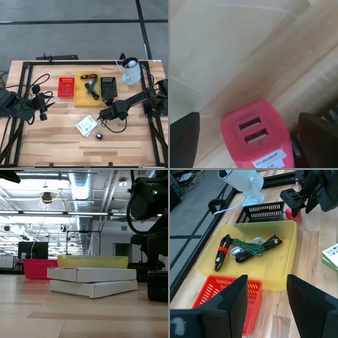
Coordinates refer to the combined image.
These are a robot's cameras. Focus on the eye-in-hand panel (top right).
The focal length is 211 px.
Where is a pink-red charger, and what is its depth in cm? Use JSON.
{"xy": [255, 144], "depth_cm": 11.0}
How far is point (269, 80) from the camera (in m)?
0.119
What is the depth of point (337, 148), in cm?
7.4
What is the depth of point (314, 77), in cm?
12.9
